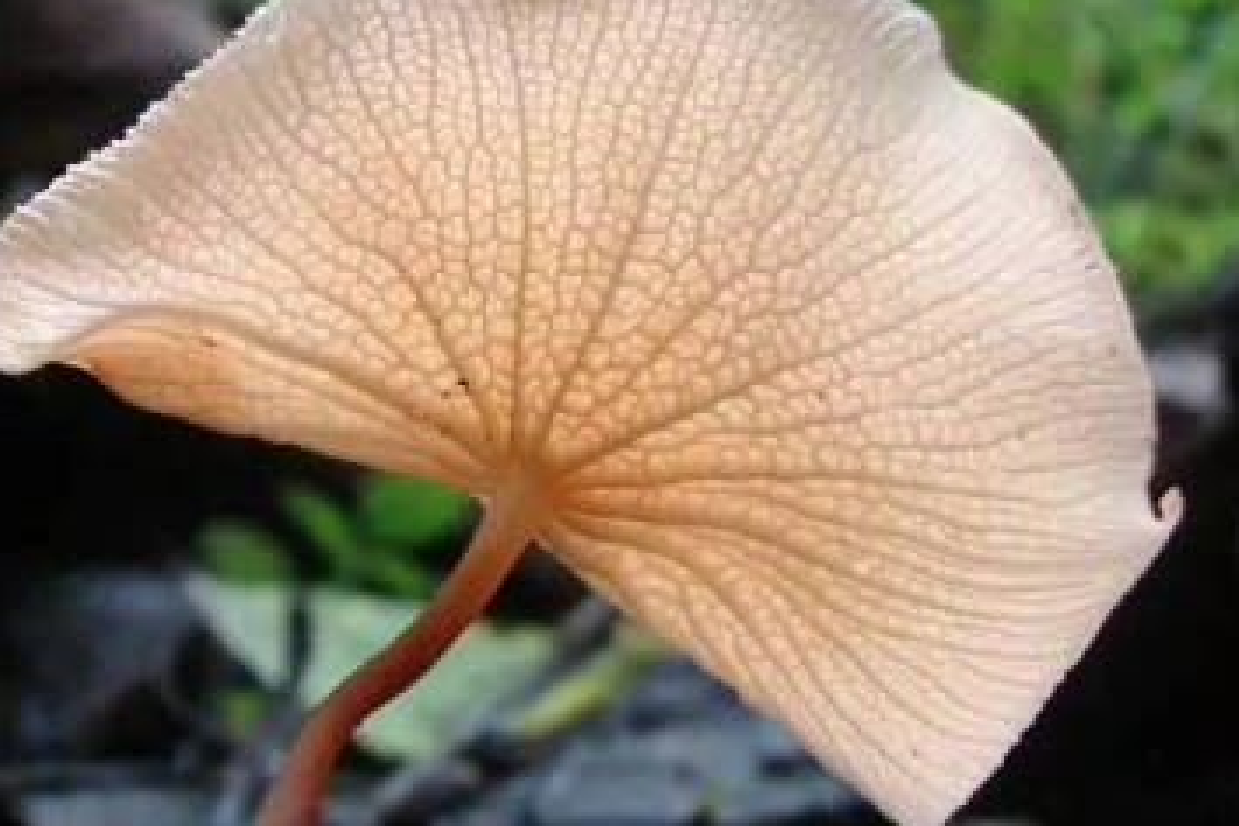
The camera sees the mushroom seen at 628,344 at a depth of 0.141 metres.
